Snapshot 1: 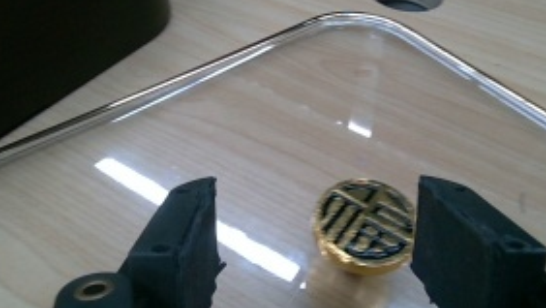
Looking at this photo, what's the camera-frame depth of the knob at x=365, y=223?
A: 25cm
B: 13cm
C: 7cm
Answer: B
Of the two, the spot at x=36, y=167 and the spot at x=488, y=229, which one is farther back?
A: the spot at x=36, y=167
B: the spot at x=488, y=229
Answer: A
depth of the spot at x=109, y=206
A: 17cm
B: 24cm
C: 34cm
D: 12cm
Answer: A
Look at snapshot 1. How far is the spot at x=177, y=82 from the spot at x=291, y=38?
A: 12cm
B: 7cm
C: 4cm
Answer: B
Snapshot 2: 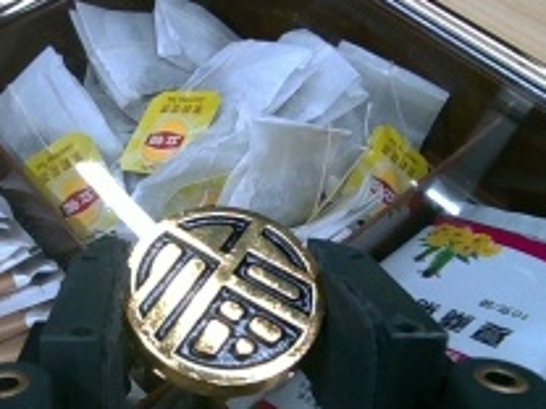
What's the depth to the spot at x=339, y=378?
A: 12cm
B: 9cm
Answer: B
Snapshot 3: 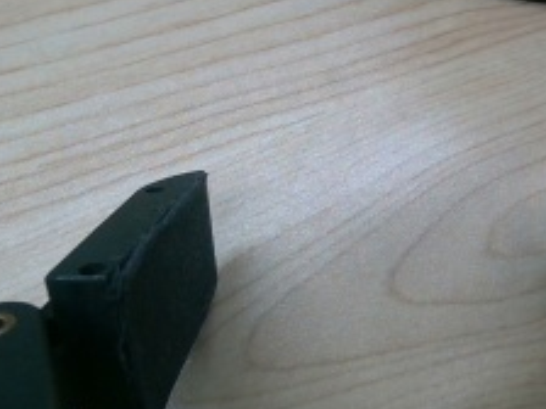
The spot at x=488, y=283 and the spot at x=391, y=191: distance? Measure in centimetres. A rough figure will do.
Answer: 3cm
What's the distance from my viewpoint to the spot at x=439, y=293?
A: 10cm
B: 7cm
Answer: A
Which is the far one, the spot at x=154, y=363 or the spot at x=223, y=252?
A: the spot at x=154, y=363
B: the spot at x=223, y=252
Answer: B
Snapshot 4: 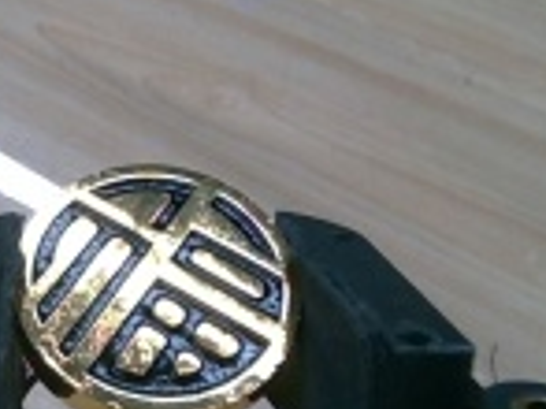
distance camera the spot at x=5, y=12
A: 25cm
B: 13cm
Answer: A
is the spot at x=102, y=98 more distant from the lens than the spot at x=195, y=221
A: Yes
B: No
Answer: A
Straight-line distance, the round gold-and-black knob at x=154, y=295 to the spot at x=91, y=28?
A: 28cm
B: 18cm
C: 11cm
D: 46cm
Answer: B
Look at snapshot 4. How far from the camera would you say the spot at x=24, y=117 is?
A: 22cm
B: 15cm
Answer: A
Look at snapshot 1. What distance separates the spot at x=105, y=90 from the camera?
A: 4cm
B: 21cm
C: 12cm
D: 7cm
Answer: B
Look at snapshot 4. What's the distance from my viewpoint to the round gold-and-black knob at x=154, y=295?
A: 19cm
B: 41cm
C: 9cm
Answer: C
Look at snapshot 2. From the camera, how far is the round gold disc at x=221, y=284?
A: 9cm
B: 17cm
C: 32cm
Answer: A
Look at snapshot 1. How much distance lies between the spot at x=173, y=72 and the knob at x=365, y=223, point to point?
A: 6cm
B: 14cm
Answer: B
